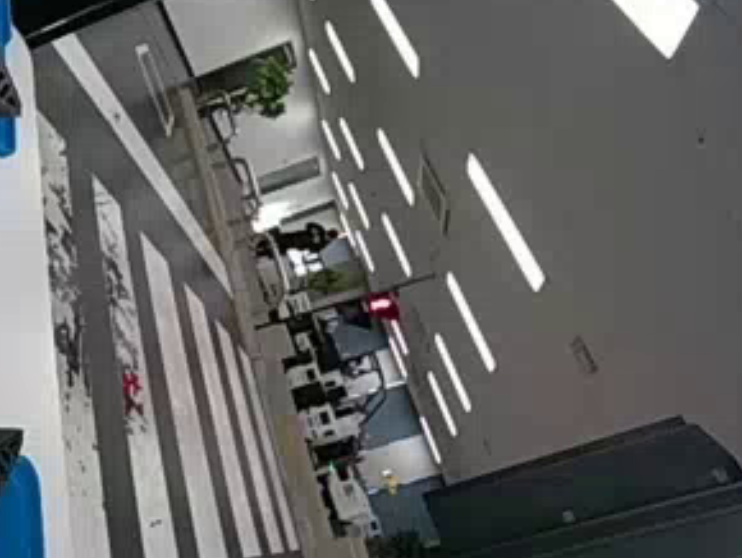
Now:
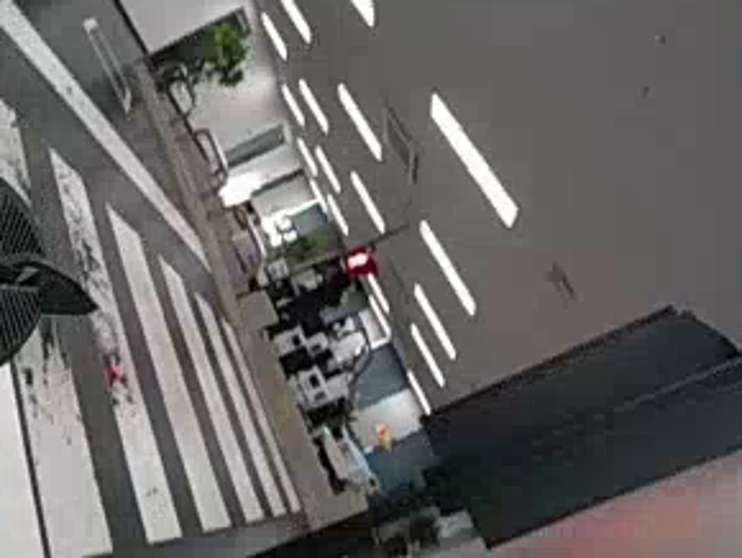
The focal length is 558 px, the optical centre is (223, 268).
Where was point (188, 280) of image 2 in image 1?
[209, 306]
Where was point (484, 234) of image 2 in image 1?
[510, 295]
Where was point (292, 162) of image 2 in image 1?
[325, 194]
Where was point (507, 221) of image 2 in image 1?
[534, 285]
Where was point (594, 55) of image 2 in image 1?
[633, 141]
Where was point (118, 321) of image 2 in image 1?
[140, 349]
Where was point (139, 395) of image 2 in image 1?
[153, 424]
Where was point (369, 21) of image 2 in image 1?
[414, 73]
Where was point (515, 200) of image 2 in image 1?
[542, 268]
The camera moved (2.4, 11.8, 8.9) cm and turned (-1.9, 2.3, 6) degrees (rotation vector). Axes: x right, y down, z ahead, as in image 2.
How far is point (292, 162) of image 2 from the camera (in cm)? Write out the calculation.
Same point in image 1: (325, 194)
Lens distortion: small
Without the rotation = (325, 194) rotated by (1.9, -2.3, -6) degrees = (293, 167)
Parallax in y = 167 − 162 = 5 px, too small to triangulate
Estimated depth ≈ 950.1 cm
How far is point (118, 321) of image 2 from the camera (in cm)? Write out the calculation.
Same point in image 1: (140, 349)
Lens distortion: small
Without the rotation = (140, 349) rotated by (1.9, -2.3, -6) degrees = (125, 340)
Parallax in y = 340 − 321 = 19 px
Pixels from centre = 340 − 268 = 72 px
Depth = (focal length × move down − pixels from centre × move ahead) / parallax = (558 × 11.8 − 72 × 8.9) / 19 = (6584.4 − 640.8) / 19 = 5943.6 / 19 = 312.8 cm
